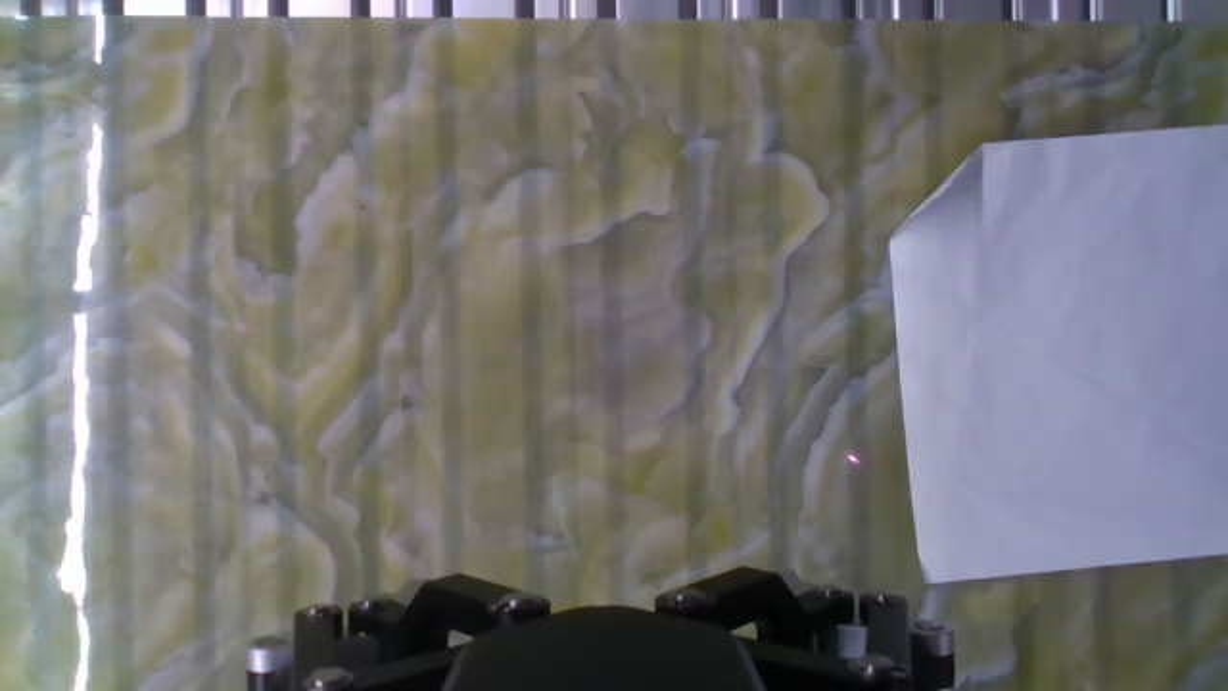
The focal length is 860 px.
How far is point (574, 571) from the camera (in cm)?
42.4
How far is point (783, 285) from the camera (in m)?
0.426
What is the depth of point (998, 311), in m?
0.426
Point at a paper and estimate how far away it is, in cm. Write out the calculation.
Position in the image: (1060, 252)
Edges: (1054, 141), (1087, 567)
Size in the image = √((1087 - 1054)² + (567 - 141)²) = 427 px
True size ≈ 21.0 cm
Depth = focal length · true size / size in the image = 860 · 21.0 / 427 = 42.3 cm
